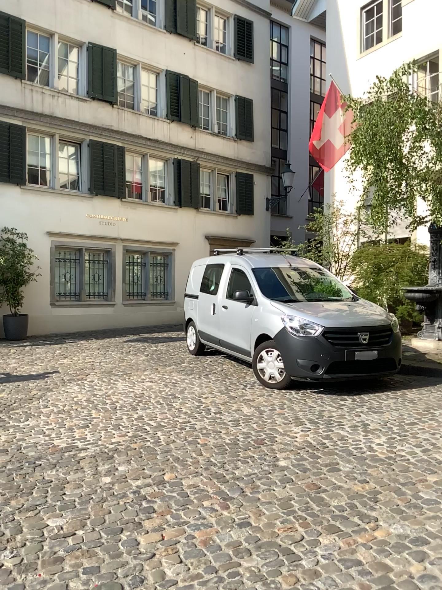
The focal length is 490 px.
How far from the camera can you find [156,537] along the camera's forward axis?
8.71ft

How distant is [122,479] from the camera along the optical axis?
3.39 meters

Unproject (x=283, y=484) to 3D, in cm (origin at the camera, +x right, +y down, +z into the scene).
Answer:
(40, 126, 323)

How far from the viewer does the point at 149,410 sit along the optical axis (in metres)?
4.98

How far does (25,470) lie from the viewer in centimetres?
357

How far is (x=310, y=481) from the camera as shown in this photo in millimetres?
3250

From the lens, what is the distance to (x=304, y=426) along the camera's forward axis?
440cm

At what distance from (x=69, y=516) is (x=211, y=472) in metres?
1.00

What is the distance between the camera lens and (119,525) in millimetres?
2781

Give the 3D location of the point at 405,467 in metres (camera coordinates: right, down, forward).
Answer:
(1.28, 1.22, 3.41)

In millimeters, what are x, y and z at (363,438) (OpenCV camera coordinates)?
(1170, 1192, 4039)

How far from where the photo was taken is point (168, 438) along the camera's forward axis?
4184 millimetres

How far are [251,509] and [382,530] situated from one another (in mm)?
741

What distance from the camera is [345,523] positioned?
2.72 metres
